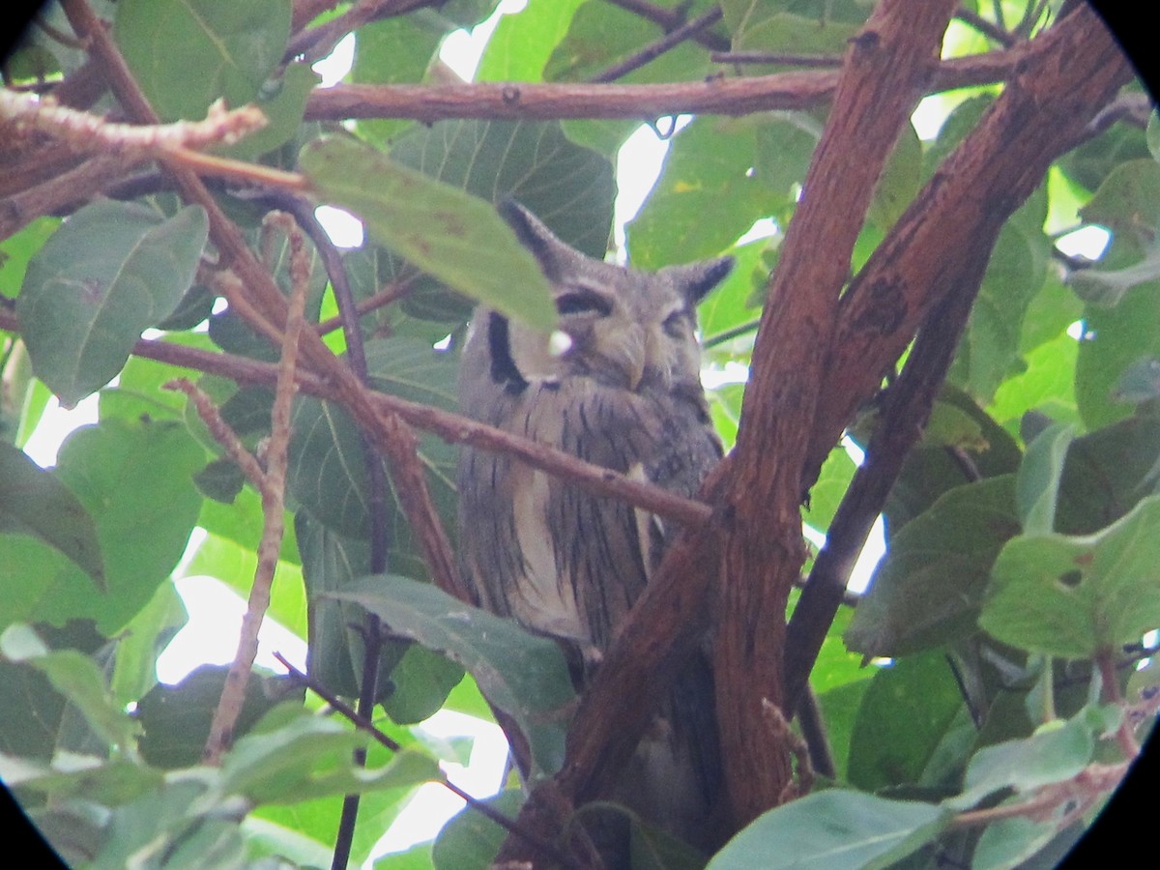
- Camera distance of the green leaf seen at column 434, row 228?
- The green leaf seen at column 434, row 228 sits about 0.613 m away.
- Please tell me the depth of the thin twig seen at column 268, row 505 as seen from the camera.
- Roughly 0.714 m from the viewpoint.
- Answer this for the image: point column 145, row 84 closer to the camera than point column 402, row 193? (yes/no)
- no
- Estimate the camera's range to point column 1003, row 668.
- About 0.862 m.
